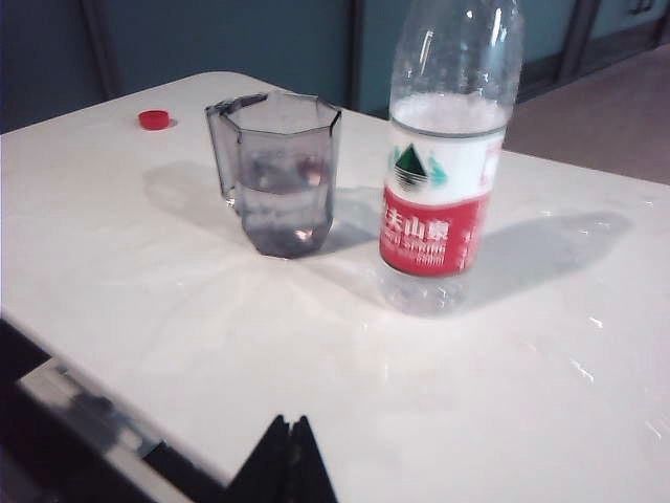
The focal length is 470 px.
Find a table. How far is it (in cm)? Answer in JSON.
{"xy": [503, 398], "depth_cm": 26.4}
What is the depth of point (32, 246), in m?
0.367
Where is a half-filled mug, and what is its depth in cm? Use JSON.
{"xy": [281, 173], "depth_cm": 31.0}
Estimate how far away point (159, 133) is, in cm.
54.5
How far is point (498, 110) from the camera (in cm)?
23.2
